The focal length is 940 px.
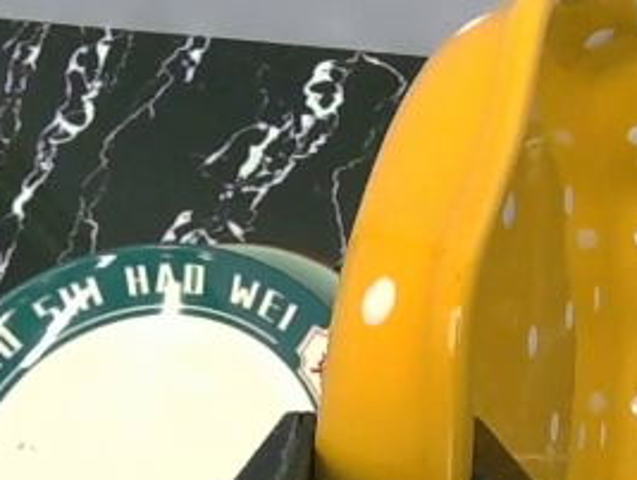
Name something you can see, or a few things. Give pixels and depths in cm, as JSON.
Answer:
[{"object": "orange plate", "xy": [540, 282], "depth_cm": 20.1}]

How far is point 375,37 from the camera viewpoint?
0.555 meters

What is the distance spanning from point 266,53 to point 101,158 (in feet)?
0.384

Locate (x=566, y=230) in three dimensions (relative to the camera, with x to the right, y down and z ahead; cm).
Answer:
(5.9, -0.2, 21.7)

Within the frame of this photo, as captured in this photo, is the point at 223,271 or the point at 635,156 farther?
the point at 223,271

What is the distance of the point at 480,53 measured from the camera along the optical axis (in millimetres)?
143

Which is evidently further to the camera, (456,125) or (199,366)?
(199,366)

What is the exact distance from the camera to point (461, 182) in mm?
125

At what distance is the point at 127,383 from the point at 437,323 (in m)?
0.289

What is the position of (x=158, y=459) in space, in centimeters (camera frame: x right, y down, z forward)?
(-6.2, 8.6, 36.7)

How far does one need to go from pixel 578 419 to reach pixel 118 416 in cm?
21.4

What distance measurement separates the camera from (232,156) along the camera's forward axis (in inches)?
21.44

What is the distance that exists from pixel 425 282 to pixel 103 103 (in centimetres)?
50.5

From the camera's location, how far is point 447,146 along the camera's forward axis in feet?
0.430

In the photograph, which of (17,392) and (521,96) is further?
(17,392)

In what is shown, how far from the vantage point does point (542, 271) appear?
0.667 feet

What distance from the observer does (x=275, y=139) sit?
1.785ft

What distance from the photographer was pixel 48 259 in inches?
21.05
